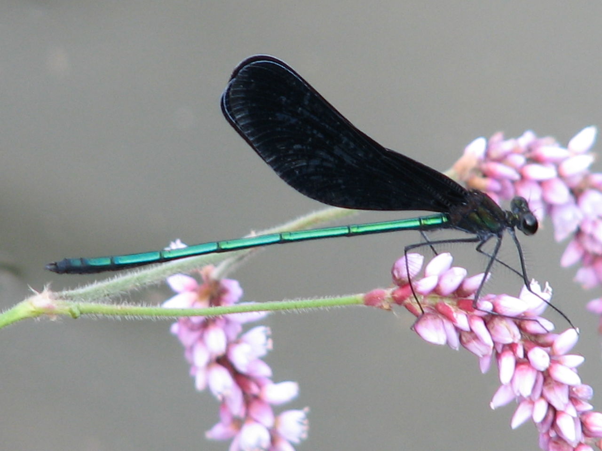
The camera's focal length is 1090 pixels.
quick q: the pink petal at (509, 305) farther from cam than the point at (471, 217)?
No
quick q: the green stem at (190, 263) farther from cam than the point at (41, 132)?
No
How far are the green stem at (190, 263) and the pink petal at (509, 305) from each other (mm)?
41
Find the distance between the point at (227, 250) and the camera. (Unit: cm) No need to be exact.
14
